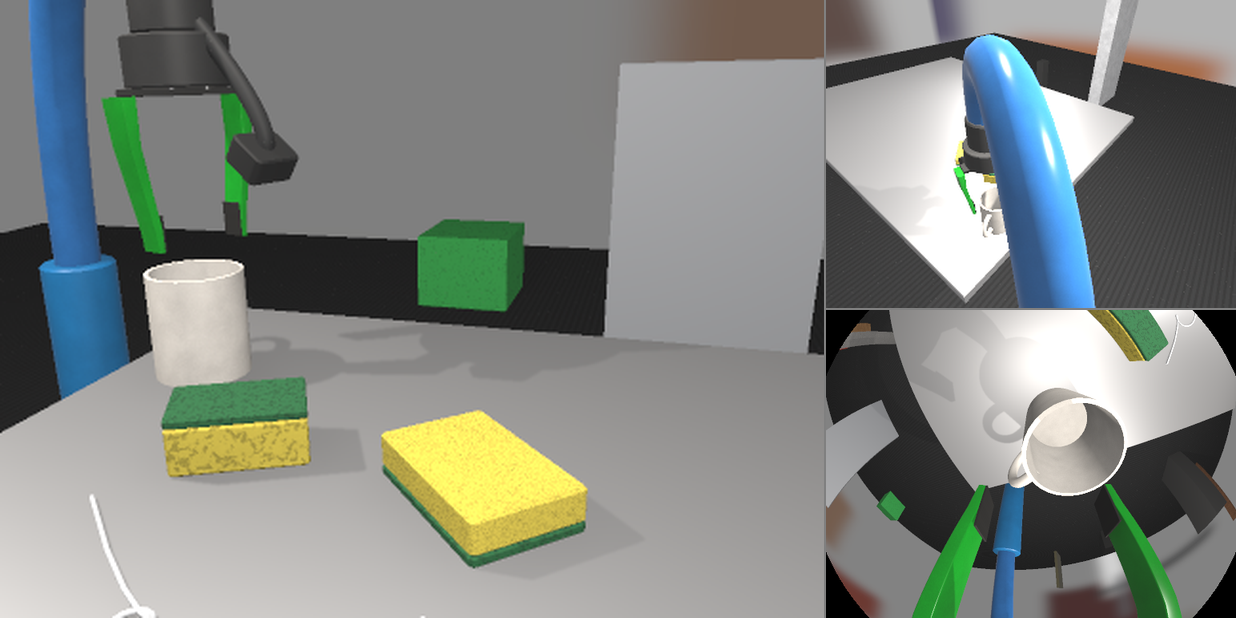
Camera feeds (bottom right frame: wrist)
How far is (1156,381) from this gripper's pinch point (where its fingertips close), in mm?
226

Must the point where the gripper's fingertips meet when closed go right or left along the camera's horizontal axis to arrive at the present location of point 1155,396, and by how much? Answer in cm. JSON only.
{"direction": "right", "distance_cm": 17.6}

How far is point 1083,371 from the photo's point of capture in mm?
128

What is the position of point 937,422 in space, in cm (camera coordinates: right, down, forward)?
(-13.5, -5.9, 16.2)

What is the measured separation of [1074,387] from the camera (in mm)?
140

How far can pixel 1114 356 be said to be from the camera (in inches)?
4.35

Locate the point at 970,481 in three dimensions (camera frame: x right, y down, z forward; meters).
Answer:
(-0.104, 0.030, 0.223)

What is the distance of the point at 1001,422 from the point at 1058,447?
80 millimetres

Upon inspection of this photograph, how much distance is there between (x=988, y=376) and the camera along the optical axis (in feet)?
0.434

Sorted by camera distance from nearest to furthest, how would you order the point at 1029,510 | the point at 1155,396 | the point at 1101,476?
the point at 1101,476 < the point at 1155,396 < the point at 1029,510

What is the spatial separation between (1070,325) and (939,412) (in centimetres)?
19.9

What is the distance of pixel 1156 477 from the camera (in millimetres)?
1334

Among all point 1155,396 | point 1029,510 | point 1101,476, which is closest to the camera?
point 1101,476

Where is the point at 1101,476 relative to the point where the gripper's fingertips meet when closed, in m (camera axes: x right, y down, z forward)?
(0.051, -0.011, 0.019)

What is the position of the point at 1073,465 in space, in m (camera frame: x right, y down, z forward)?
(0.046, 0.001, 0.143)

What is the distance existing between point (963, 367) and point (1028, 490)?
52.44 inches

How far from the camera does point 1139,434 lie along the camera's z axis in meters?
0.168

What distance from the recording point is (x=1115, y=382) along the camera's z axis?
131 mm

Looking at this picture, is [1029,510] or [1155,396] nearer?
[1155,396]

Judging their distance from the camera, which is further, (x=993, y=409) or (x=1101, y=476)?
(x=993, y=409)

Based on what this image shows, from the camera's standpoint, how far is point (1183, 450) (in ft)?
3.519

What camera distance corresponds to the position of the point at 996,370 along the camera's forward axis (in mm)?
129

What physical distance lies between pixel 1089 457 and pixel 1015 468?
8.0 centimetres

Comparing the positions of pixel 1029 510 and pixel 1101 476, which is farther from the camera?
pixel 1029 510

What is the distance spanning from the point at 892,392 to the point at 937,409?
59.54 inches

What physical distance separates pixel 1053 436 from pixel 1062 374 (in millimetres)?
78

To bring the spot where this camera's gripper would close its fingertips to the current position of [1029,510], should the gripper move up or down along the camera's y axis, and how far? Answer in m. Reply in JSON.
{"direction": "down", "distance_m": 0.541}
